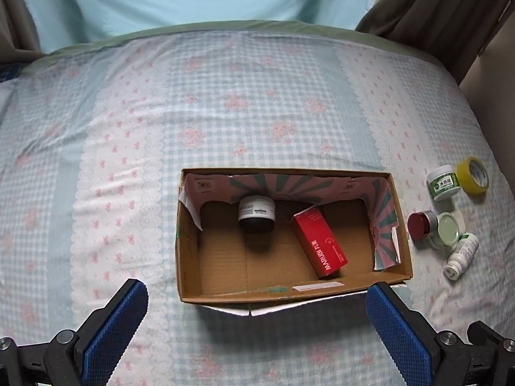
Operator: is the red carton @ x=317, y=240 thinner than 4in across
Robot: yes
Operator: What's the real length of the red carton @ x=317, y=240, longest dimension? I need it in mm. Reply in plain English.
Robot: The longest side of the red carton @ x=317, y=240 is approximately 104mm.
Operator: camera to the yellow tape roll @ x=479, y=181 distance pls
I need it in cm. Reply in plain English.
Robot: The yellow tape roll @ x=479, y=181 is at a depth of 49.5cm.
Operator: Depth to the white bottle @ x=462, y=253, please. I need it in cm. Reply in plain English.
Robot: The distance between the lens and the white bottle @ x=462, y=253 is 40.0cm.
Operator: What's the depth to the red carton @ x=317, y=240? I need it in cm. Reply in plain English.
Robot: The estimated depth of the red carton @ x=317, y=240 from the camera is 38.0cm.
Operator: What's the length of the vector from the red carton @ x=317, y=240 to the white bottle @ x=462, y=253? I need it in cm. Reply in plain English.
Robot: The vector from the red carton @ x=317, y=240 to the white bottle @ x=462, y=253 has a length of 32.8cm.
